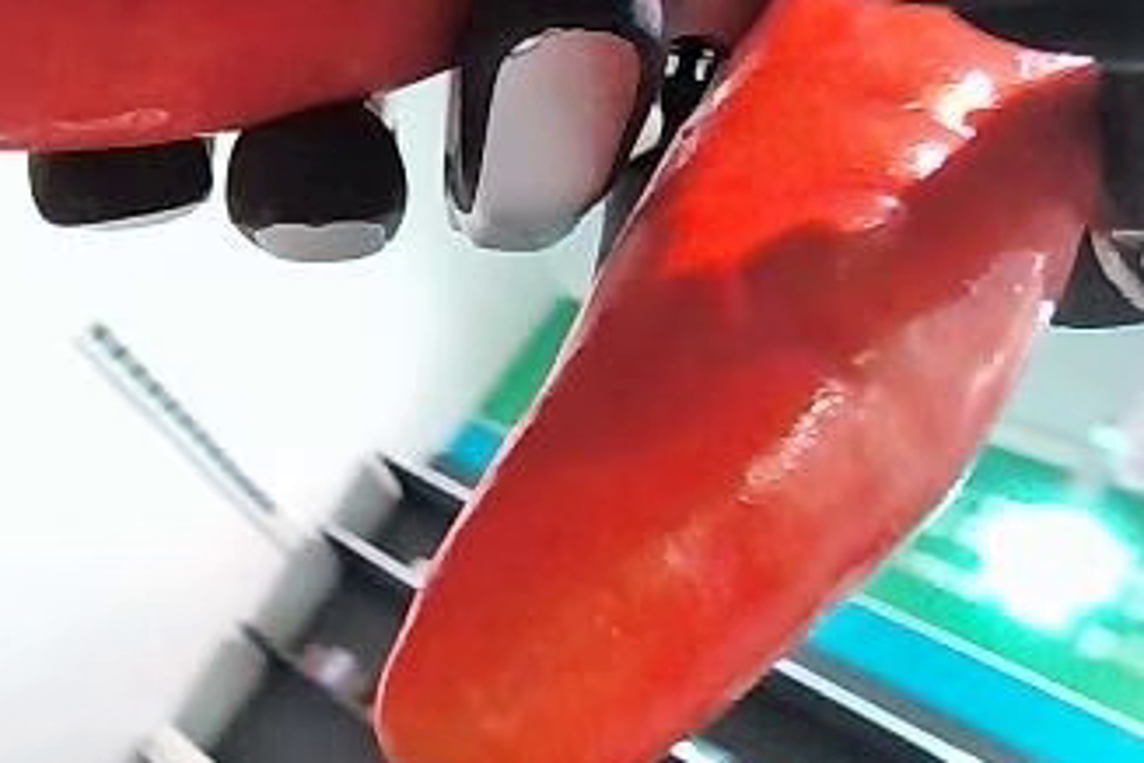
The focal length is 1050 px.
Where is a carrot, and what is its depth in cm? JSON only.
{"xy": [753, 460], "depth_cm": 8.9}
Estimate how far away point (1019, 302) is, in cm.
9.7
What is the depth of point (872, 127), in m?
0.100
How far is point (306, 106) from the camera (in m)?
0.096
